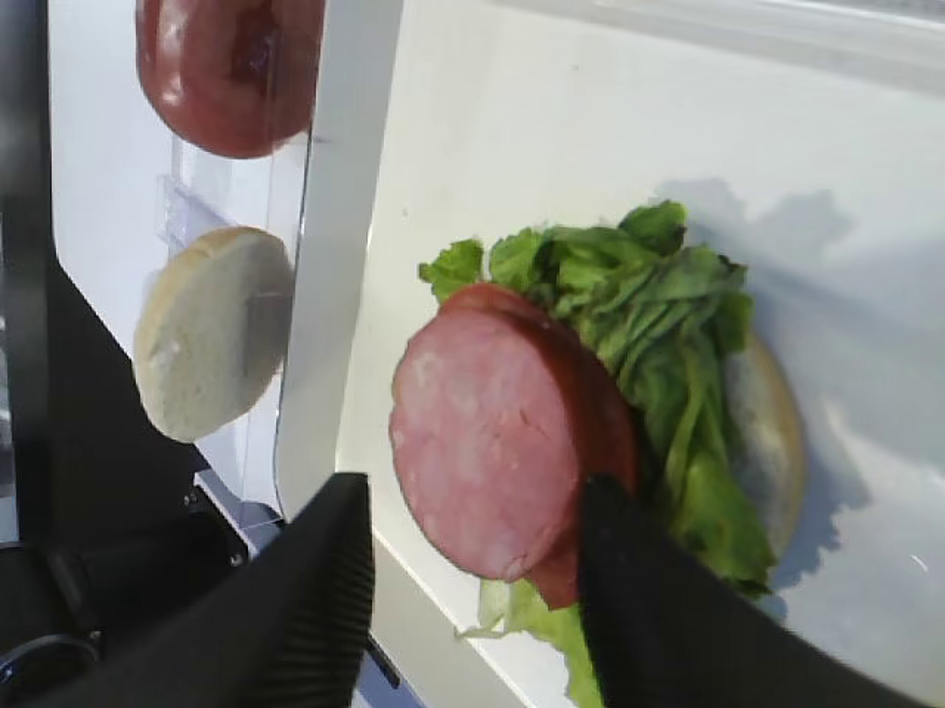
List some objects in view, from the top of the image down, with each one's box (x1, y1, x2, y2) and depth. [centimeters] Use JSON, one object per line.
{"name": "white tray", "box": [276, 0, 945, 708], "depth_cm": 15.1}
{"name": "red sausage", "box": [136, 0, 323, 158], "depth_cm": 25.1}
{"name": "white tray", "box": [49, 0, 309, 509], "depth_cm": 48.5}
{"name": "green lettuce", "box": [421, 202, 775, 597], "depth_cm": 13.9}
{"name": "round bread slice", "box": [133, 227, 292, 442], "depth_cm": 26.5}
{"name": "pink ham slice", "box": [390, 308, 582, 581], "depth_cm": 15.9}
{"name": "round bread slice", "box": [725, 335, 806, 558], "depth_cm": 14.9}
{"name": "green lettuce", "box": [459, 580, 604, 708], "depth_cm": 21.1}

